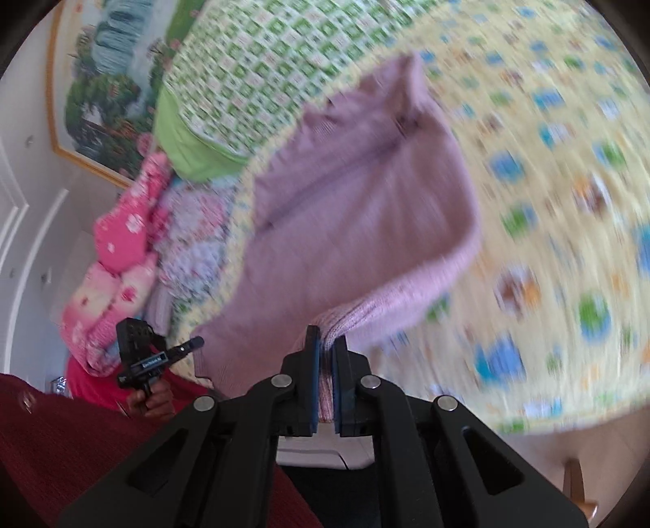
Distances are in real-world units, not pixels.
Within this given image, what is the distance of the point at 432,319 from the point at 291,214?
1.140ft

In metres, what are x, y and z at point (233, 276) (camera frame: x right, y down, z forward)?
(-0.231, 0.022, 0.624)

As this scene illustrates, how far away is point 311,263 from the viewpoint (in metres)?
0.33

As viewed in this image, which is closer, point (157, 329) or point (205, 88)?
point (205, 88)

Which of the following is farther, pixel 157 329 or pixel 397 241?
pixel 157 329

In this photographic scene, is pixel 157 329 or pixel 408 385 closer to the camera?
pixel 408 385

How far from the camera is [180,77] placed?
1.706 ft

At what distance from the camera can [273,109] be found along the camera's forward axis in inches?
23.87

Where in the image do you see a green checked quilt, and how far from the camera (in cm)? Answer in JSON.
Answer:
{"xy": [276, 73], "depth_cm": 49.7}

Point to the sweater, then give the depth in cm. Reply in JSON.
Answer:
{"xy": [358, 228], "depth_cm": 28.7}

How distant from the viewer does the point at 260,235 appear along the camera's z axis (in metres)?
0.53

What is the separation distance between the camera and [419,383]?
0.514ft

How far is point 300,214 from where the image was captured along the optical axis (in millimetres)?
425

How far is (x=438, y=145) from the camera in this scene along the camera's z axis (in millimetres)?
220

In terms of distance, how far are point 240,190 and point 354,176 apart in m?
0.55

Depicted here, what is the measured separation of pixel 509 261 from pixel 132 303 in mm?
886

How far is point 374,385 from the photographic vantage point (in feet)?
0.26

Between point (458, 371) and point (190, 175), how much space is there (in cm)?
98.6

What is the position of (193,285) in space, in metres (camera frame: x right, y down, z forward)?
(-0.416, 0.056, 0.733)

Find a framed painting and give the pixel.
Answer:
(93,94)
